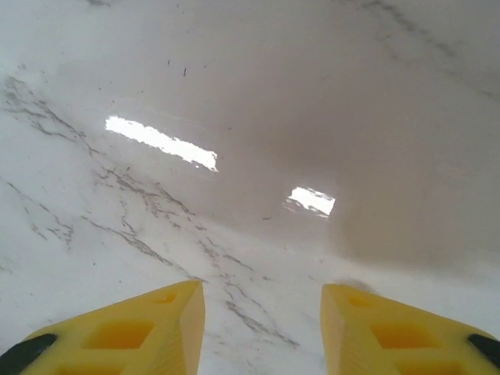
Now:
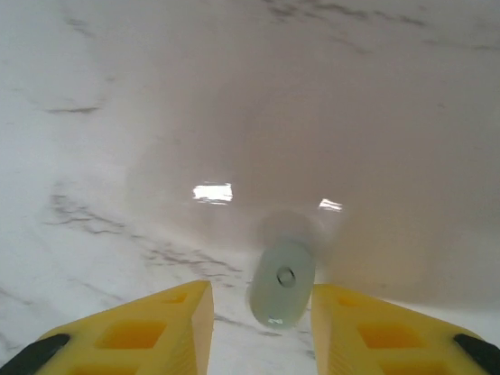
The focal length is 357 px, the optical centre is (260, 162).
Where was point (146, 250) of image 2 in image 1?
[100, 167]
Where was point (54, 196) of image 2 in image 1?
[11, 78]
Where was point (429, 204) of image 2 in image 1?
[388, 203]
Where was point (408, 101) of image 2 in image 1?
[412, 114]
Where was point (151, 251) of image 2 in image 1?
[105, 170]
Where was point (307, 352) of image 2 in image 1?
[226, 302]
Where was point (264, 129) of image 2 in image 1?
[279, 92]
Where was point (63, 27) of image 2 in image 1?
out of view
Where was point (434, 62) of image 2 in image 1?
[446, 91]
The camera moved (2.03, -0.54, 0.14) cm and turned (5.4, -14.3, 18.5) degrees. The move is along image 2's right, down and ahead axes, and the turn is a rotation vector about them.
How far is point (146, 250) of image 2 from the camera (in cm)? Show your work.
Same point in image 1: (100, 167)
Lens distortion: small
With the camera's turn undone = (100, 167) rotated by (-5.4, 14.3, -18.5) degrees = (210, 233)
Disparity in x = 210 - 146 = 64 px
Pixels from centre = 210 - 260 = -50 px
Depth = (focal length × move right - pixels from centre × move ahead) / disparity = (357 × 2.03 - (-50) × 0.14) / 64 = (724.71 - (-7)) / 64 = 731.71 / 64 = 11.4 cm
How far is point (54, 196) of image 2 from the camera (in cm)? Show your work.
Same point in image 1: (11, 78)
Lens distortion: small
With the camera's turn undone = (11, 78) rotated by (-5.4, 14.3, -18.5) degrees = (120, 179)
Disparity in x = 120 - 54 = 66 px
Pixels from centre = 120 - 260 = -140 px
Depth = (focal length × move right - pixels from centre × move ahead) / disparity = (357 × 2.03 - (-140) × 0.14) / 66 = (724.71 - (-19.6)) / 66 = 744.31 / 66 = 11.3 cm
